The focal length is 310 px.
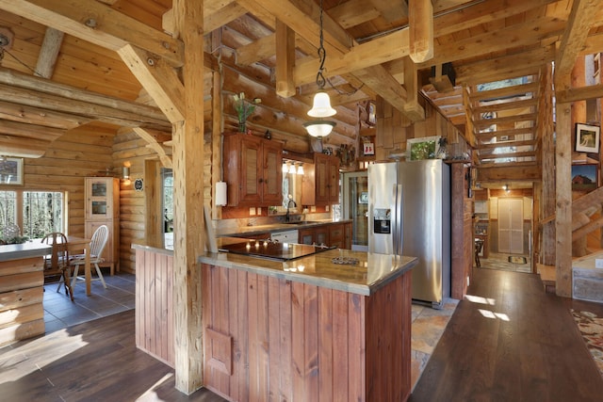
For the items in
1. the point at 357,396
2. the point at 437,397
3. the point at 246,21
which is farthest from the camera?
the point at 246,21

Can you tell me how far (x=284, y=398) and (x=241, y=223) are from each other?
2.87 meters

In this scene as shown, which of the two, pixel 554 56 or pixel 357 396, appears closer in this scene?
pixel 357 396

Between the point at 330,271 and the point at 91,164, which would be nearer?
the point at 330,271

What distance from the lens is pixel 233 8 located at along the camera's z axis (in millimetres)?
3240

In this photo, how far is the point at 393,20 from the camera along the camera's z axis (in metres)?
3.19

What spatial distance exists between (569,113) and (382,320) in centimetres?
439

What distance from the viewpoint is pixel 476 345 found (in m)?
2.84

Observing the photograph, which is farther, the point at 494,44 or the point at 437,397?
the point at 494,44

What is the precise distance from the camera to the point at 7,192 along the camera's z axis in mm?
5246

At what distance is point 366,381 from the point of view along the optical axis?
1547mm

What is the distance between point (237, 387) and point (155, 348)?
1093mm

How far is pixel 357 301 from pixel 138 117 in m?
3.69

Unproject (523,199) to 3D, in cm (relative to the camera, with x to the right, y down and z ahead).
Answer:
(762, -6, 1048)

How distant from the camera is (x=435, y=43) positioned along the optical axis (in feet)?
13.5

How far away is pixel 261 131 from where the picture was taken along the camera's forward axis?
190 inches

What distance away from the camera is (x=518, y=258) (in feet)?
32.0

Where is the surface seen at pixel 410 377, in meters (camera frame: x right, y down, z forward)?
(0.76, 1.24, 2.14)

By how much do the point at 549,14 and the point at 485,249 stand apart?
7917 mm

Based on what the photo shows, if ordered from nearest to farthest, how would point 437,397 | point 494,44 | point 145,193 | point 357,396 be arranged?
1. point 357,396
2. point 437,397
3. point 494,44
4. point 145,193

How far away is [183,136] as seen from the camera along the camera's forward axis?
216cm

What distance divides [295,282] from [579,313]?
3.85 metres

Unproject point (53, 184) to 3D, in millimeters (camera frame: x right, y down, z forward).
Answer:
(-4585, -296, 5637)
